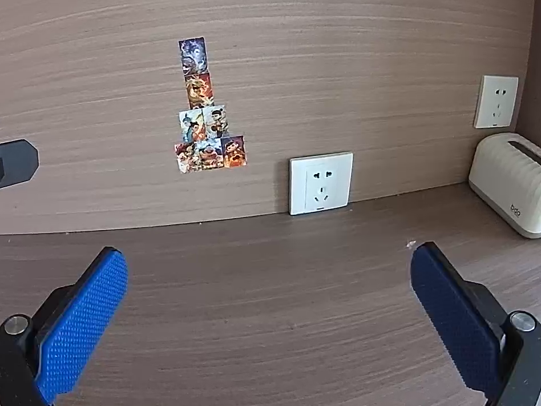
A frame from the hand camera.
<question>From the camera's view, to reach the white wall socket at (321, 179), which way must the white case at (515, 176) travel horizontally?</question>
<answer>left</answer>
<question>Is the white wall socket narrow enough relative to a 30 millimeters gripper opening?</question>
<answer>No</answer>
